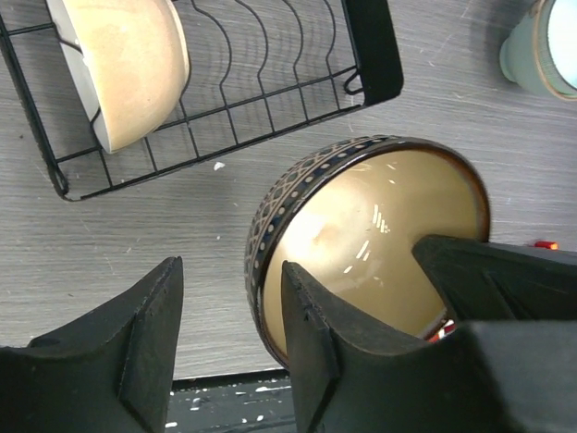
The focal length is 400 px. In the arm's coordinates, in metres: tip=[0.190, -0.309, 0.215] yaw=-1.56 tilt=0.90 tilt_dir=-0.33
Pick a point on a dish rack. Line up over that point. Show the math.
Dish rack: pixel (295, 59)
Going straight down, the gripper lands at: (140, 236)
Offset right in the picture ≈ 0.135 m
Offset up in the picture ≈ 0.157 m
Picture right, in the arm's axes = (cos(yaw), sin(yaw)) = (cos(-1.56), sin(-1.56)) = (0.011, -1.000)
Picture up, in the arm's axes = (-sin(yaw), cos(yaw)) = (1.000, 0.011)
Move = offset right × picture right + offset up × picture up = 0.135 × (0.011, -1.000) + 0.157 × (1.000, 0.011) = (0.158, -0.133) m
Goal = tip + move = (0.190, -0.309) + (0.158, -0.133) = (0.348, -0.442) m
Distance to move = √(0.158² + (-0.133)²) = 0.207 m
Already lined up (within 0.02 m)? 0.207 ≥ 0.02, so no
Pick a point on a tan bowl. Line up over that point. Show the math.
Tan bowl: pixel (120, 36)
Going straight down, the gripper lands at: (140, 236)
Offset right in the picture ≈ -0.030 m
Offset up in the picture ≈ 0.112 m
Picture right, in the arm's axes = (cos(yaw), sin(yaw)) = (cos(-1.56), sin(-1.56)) = (0.011, -1.000)
Picture up, in the arm's axes = (-sin(yaw), cos(yaw)) = (1.000, 0.011)
Move = offset right × picture right + offset up × picture up = -0.030 × (0.011, -1.000) + 0.112 × (1.000, 0.011) = (0.112, 0.031) m
Goal = tip + move = (0.190, -0.309) + (0.112, 0.031) = (0.302, -0.278) m
Distance to move = √(0.112² + 0.031²) = 0.116 m
Already lined up (within 0.02 m)? 0.116 ≥ 0.02, so no
